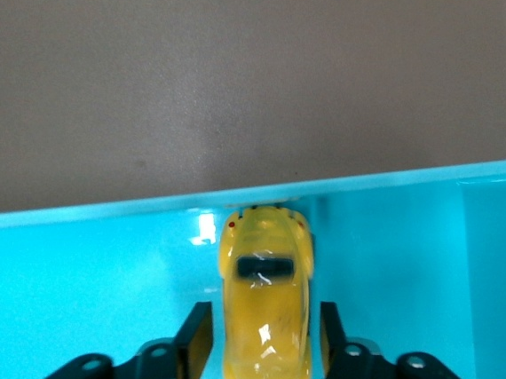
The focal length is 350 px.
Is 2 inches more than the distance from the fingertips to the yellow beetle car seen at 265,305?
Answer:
yes
